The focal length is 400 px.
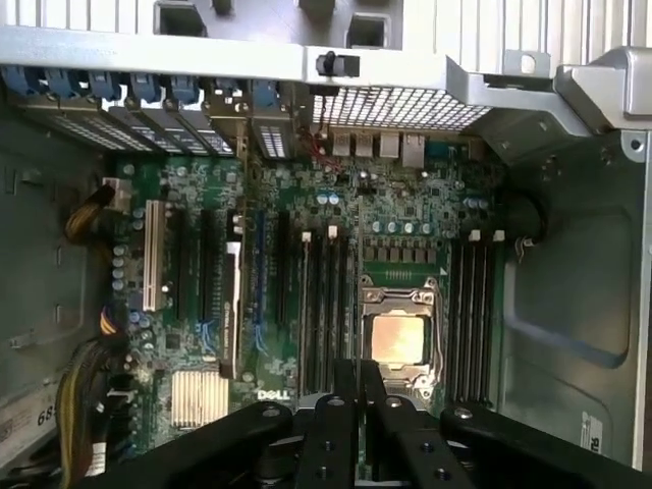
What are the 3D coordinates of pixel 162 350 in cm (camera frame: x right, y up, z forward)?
(-13.2, -8.3, 32.4)

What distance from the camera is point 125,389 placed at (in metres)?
0.318

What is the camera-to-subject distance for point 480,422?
0.318 feet

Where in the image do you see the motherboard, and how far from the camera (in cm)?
[194,306], 32.5 cm

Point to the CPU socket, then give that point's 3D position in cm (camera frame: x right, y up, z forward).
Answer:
(399, 339), at (6.1, -7.4, 32.8)

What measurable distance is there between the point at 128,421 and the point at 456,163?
0.340 m

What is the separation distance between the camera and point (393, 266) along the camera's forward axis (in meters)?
0.333

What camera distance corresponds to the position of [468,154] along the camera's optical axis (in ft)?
1.089

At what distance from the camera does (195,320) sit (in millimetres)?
325

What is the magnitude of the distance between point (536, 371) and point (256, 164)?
254mm

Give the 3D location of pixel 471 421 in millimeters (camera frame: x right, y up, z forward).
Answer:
(36, -42, 97)

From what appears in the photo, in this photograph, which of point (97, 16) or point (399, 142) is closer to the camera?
point (399, 142)

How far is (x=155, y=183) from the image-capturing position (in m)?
0.321

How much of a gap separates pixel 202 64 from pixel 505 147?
0.200m

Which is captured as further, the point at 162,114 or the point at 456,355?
the point at 456,355

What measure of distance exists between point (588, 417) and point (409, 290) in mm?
145

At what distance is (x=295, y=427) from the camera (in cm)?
10.2

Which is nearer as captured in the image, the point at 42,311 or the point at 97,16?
the point at 42,311

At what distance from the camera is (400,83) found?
0.181 meters
